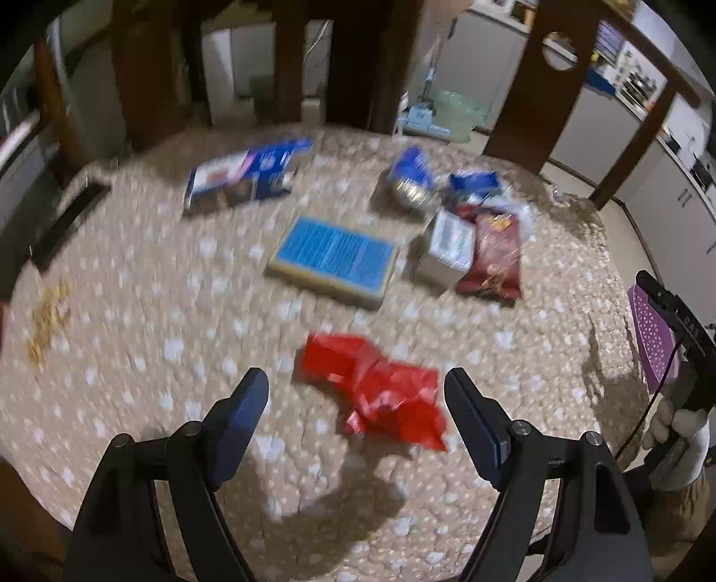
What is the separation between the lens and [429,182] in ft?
0.801

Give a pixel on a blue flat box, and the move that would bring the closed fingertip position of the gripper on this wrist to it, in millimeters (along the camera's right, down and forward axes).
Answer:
(333, 254), offset (-17, -66, 66)

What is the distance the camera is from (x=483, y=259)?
20.7 centimetres

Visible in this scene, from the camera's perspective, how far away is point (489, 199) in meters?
0.238

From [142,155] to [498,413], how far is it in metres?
0.445

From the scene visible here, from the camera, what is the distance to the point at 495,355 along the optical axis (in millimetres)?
194

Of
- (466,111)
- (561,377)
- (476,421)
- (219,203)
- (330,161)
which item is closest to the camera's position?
(476,421)

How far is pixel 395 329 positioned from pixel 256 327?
9.7cm

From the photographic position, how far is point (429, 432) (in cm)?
13.9

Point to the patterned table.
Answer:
(135, 313)

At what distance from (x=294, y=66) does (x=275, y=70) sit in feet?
0.062

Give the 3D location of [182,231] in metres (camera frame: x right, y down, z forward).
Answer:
(-0.167, -0.064, 0.220)

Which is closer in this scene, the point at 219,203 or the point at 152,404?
the point at 152,404

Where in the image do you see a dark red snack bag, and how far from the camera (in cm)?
[494,250], 20.8 cm

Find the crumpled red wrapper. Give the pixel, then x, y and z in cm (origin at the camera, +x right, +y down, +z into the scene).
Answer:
(373, 394), at (1.0, 5.5, 15.1)

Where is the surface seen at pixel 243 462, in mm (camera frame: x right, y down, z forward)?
(-70, 101, 136)

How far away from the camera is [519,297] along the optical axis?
0.210m

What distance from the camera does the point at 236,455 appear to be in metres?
0.073

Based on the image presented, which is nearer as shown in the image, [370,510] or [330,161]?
[370,510]

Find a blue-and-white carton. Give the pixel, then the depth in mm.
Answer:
(243, 177), 220 mm

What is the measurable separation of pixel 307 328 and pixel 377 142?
0.723 ft

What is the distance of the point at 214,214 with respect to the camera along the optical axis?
234 mm
